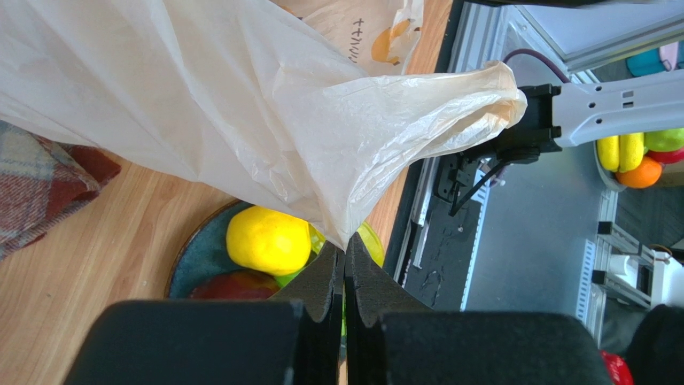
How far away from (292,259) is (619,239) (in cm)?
80.3

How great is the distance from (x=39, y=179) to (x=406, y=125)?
0.260 metres

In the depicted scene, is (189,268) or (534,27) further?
(534,27)

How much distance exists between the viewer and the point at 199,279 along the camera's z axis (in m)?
0.306

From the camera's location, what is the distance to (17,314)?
0.258 metres

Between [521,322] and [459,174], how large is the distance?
494mm

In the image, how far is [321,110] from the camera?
11.3 cm

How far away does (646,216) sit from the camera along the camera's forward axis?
294.5 centimetres

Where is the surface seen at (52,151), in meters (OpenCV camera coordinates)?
(-0.207, -0.031, 0.241)

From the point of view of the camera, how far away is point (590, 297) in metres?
0.718

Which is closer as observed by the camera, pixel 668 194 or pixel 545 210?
pixel 545 210

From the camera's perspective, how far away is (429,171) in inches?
19.34

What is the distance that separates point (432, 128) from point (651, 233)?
3870 mm

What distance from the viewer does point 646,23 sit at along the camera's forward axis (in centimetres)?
59.8

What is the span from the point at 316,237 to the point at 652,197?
383.6cm

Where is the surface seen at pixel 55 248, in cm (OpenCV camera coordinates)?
(-22.9, 4.2, 27.0)

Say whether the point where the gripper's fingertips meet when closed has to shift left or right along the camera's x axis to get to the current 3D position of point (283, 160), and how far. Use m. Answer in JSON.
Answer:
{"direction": "left", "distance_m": 0.021}

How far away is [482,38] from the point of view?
22.26 inches

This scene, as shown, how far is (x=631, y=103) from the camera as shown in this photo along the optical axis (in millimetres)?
338

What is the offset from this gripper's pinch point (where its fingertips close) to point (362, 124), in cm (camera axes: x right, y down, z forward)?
(0.6, -4.2, -3.5)

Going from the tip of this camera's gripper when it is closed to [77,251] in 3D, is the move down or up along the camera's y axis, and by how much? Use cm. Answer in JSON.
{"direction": "down", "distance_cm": 2.6}

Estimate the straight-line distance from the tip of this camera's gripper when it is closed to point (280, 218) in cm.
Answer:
15.3

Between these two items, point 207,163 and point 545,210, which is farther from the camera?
point 545,210

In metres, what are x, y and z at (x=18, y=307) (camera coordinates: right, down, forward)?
(-0.246, 0.084, 0.258)

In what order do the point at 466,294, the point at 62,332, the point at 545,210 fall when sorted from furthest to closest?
the point at 545,210, the point at 466,294, the point at 62,332

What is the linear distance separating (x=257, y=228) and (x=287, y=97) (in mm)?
187

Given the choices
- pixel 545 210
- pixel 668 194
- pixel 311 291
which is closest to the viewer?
pixel 311 291
